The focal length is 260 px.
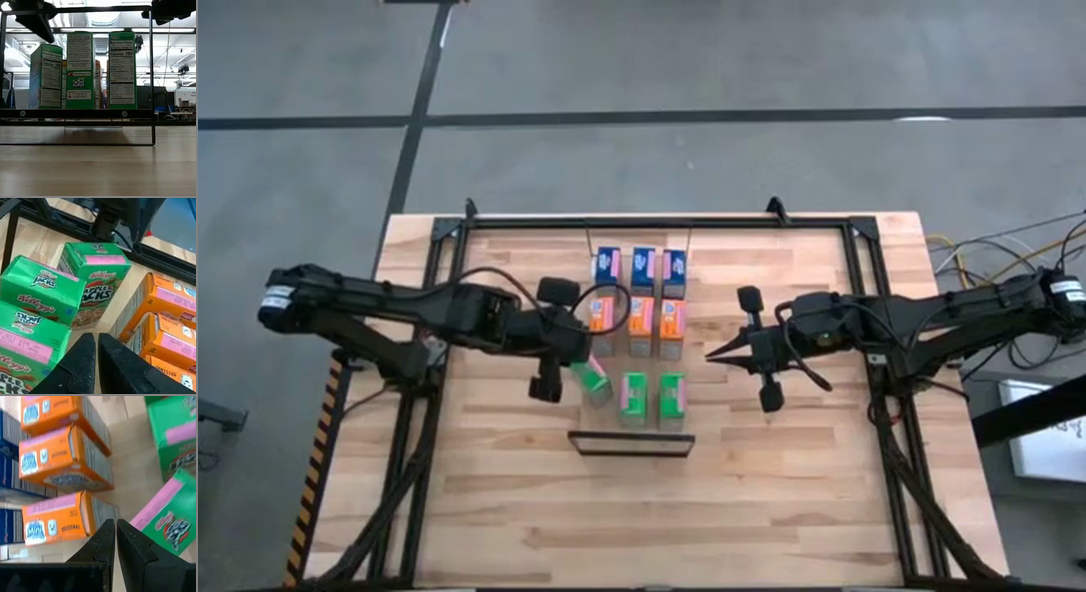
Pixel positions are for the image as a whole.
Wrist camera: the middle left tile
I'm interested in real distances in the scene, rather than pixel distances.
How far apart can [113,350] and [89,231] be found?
59.7cm

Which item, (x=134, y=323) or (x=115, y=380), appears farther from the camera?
(x=134, y=323)

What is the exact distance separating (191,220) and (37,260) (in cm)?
378.0

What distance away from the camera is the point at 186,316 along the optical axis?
0.971 ft

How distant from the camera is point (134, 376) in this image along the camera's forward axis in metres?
0.070

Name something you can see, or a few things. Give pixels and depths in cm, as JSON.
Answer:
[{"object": "boxes", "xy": [96, 292], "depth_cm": 32.5}]

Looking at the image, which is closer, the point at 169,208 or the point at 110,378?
the point at 110,378

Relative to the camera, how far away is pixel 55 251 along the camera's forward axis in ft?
1.857

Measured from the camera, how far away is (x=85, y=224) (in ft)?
2.200

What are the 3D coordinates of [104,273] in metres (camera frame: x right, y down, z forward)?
(0.007, -0.026, 0.301)

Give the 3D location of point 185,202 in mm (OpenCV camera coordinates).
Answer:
(1400, -1514, 4371)

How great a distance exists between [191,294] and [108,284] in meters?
0.096

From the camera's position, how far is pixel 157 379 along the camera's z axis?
0.068 meters

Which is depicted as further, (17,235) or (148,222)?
(17,235)

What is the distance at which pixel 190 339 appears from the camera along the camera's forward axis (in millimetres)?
244

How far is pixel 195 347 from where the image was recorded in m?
0.239

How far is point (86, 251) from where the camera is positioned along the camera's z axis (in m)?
0.294
